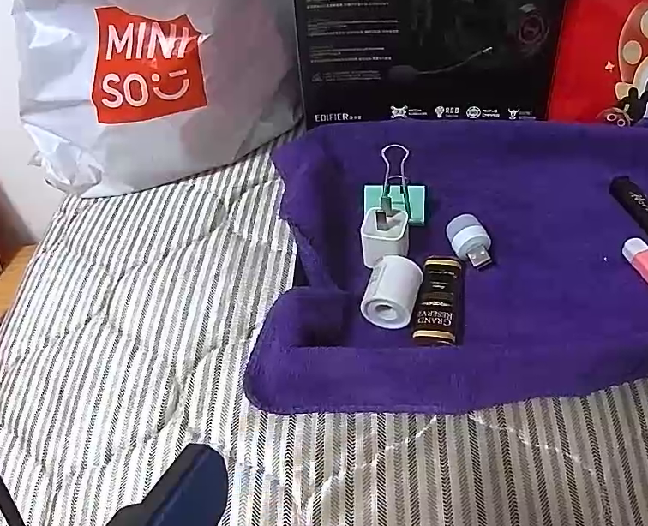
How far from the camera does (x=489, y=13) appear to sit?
1.172ft

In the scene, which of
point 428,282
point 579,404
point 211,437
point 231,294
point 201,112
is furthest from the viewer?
point 201,112

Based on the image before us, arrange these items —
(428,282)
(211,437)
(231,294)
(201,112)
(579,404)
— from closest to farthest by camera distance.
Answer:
(579,404), (211,437), (428,282), (231,294), (201,112)

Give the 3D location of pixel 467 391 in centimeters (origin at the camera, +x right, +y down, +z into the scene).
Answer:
(7.1, 6.5, 25.2)

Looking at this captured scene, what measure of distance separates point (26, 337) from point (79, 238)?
0.097m

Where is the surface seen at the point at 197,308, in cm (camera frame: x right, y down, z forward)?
(-8.3, 2.9, 33.7)

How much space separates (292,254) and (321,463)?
151 mm

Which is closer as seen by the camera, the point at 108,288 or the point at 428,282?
the point at 428,282

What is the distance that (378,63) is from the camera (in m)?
0.401

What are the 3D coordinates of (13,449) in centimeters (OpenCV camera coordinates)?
(-20.7, 11.1, 28.1)

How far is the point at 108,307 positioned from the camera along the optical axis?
35.0cm

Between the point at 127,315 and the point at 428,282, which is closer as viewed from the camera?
the point at 428,282

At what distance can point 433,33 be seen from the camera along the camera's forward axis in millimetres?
377

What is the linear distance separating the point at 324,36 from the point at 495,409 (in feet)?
0.986

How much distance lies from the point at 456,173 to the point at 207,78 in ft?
0.646

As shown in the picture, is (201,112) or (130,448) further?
(201,112)

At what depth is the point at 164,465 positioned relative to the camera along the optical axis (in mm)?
263

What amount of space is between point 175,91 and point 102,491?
256mm

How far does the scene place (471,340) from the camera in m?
0.285

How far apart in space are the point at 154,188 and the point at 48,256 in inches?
4.25

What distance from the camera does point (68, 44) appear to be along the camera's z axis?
0.335m

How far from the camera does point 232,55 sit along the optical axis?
1.153 feet

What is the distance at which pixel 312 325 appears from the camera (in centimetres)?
27.3
